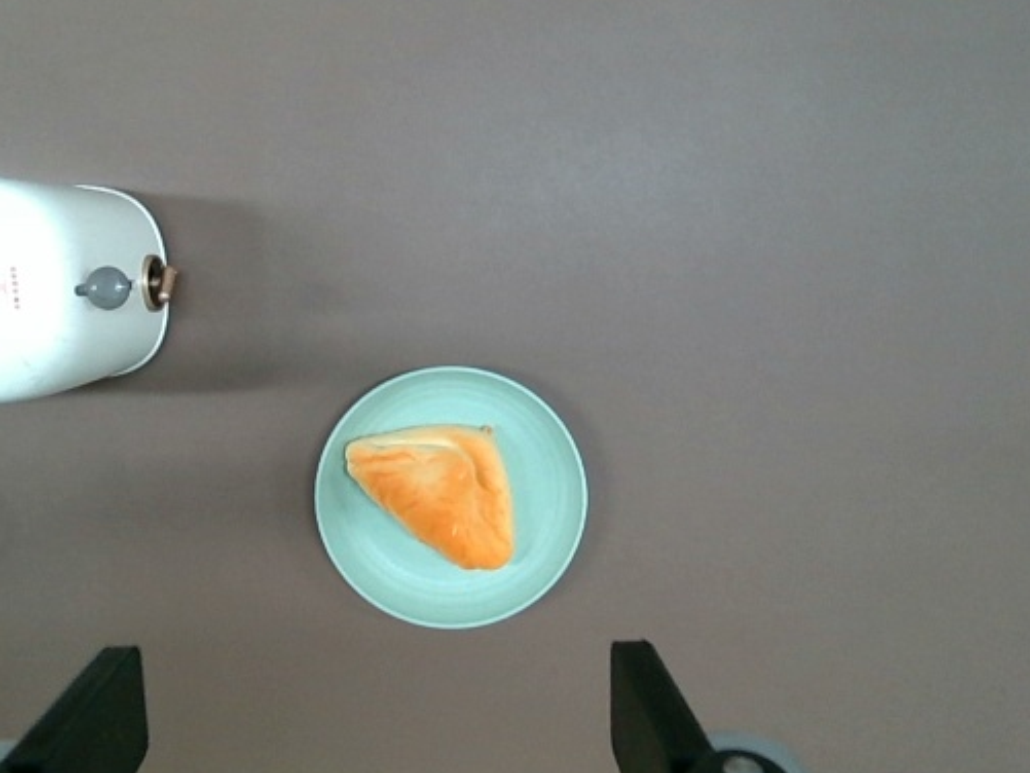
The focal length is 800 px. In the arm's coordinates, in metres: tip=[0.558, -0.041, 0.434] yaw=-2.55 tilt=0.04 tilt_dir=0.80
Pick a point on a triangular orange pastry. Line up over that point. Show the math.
Triangular orange pastry: at (436, 492)
Where the gripper would land: (447, 356)
Gap right in the image ≈ -0.008 m
Gap up in the image ≈ -0.090 m
Image right, in the arm's axes = (cos(yaw), sin(yaw)) = (cos(-2.55), sin(-2.55)) = (-0.830, -0.558)
Image up, in the arm's axes = (-sin(yaw), cos(yaw)) = (0.558, -0.830)
Move = gap right × image right + gap up × image up = -0.008 × (-0.830, -0.558) + (-0.090) × (0.558, -0.830) = (-0.044, 0.079) m
Target = tip + move = (0.558, -0.041) + (-0.044, 0.079) = (0.514, 0.038) m
Length of the move = √((-0.044)² + 0.079²) = 0.090 m
Lined up to begin with (within 0.02 m)? 0.090 ≥ 0.02, so no
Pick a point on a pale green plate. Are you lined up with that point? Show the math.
Pale green plate: at (549, 488)
Where the gripper would land: (447, 356)
Gap right in the image ≈ 0.075 m
Gap up in the image ≈ -0.098 m
Image right, in the arm's axes = (cos(yaw), sin(yaw)) = (cos(-2.55), sin(-2.55)) = (-0.830, -0.558)
Image up, in the arm's axes = (-sin(yaw), cos(yaw)) = (0.558, -0.830)
Move = gap right × image right + gap up × image up = 0.075 × (-0.830, -0.558) + (-0.098) × (0.558, -0.830) = (-0.117, 0.039) m
Target = tip + move = (0.558, -0.041) + (-0.117, 0.039) = (0.441, -0.002) m
Length of the move = √((-0.117)² + 0.039²) = 0.123 m
Lined up (within 0.02 m)? 0.123 ≥ 0.02, so no
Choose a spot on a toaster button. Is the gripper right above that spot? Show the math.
Toaster button: at (103, 290)
Where the gripper would land: (447, 356)
Gap right in the image ≈ -0.189 m
Gap up in the image ≈ 0.058 m
Image right, in the arm's axes = (cos(yaw), sin(yaw)) = (cos(-2.55), sin(-2.55)) = (-0.830, -0.558)
Image up, in the arm's axes = (-sin(yaw), cos(yaw)) = (0.558, -0.830)
Move = gap right × image right + gap up × image up = -0.189 × (-0.830, -0.558) + 0.058 × (0.558, -0.830) = (0.189, 0.057) m
Target = tip + move = (0.558, -0.041) + (0.189, 0.057) = (0.747, 0.016) m
Length of the move = √(0.189² + 0.057²) = 0.197 m
Lined up (within 0.02 m)? 0.197 ≥ 0.02, so no
